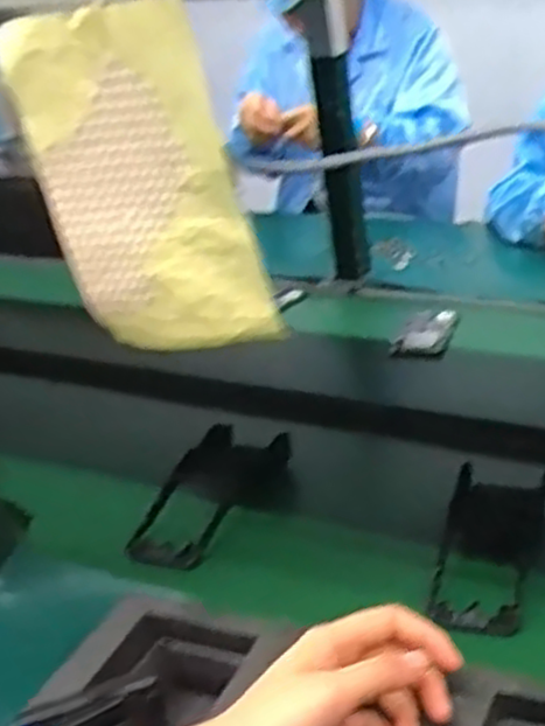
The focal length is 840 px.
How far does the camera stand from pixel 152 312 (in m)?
0.54

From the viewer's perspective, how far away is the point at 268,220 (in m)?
1.76

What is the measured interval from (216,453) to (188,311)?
0.955ft

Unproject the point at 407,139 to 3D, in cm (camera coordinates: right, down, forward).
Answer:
(26.4, -41.5, 162.4)

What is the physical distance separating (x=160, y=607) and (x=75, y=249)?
0.740ft

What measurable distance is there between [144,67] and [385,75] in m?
1.30

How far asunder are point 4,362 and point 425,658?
3.071ft

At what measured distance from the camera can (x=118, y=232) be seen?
0.52 meters

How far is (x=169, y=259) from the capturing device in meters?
0.51

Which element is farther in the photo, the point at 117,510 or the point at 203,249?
the point at 117,510

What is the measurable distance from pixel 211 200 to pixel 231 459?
14.18 inches

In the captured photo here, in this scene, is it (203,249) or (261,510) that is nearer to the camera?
(203,249)

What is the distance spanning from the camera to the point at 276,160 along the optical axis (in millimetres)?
1734

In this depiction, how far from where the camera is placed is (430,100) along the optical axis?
5.515 feet

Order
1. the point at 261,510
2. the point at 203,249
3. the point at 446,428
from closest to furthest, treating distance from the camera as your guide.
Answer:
the point at 203,249
the point at 261,510
the point at 446,428

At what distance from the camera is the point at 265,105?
1.68 metres

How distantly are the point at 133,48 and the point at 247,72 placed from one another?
1447 millimetres

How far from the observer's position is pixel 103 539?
0.75 m

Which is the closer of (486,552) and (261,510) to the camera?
(486,552)

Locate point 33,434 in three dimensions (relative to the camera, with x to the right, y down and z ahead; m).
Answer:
(-0.304, 0.101, 1.162)

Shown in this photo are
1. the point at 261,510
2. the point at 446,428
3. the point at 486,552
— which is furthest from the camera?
the point at 446,428

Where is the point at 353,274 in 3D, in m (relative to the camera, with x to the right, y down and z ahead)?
(0.120, -0.121, 1.215)

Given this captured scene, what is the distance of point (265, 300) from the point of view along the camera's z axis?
0.49 metres
